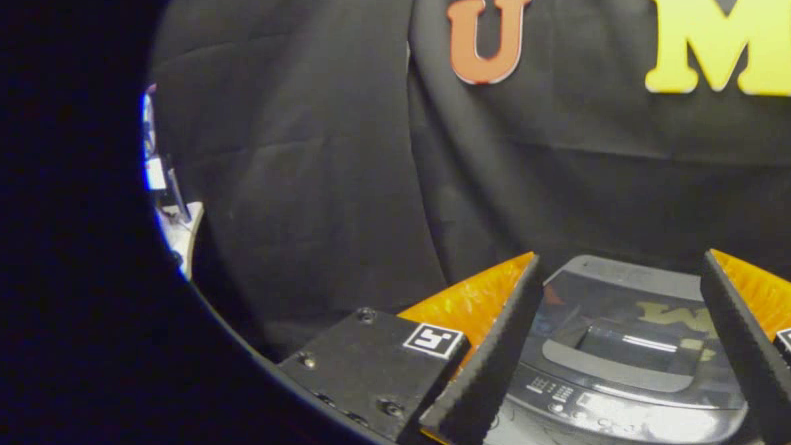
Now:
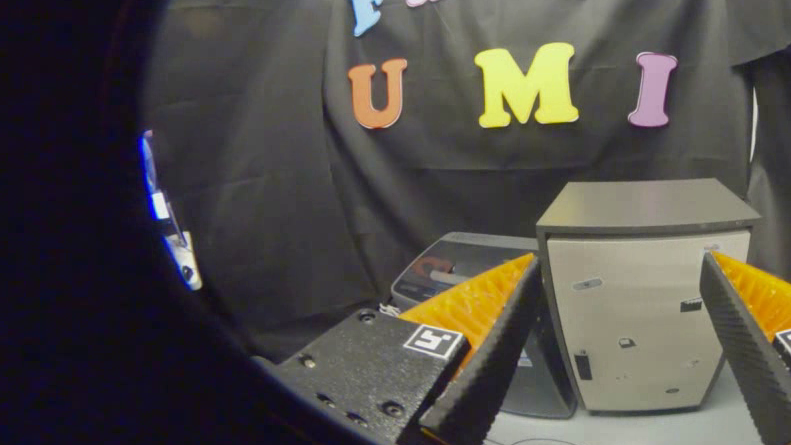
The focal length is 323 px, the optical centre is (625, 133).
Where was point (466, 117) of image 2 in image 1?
[623, 73]
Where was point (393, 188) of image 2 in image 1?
[500, 163]
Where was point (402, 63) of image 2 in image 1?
out of view
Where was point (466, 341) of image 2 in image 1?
on the gripper
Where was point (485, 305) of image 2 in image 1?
on the gripper
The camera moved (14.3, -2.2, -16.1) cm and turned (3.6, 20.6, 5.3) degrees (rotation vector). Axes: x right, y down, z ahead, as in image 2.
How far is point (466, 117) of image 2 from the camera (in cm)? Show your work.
Same point in image 1: (623, 73)
Lens distortion: too large to triangulate
Depth ≈ 61.5 cm
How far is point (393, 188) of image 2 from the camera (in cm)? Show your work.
Same point in image 1: (500, 163)
Lens distortion: too large to triangulate
Depth ≈ 61.9 cm
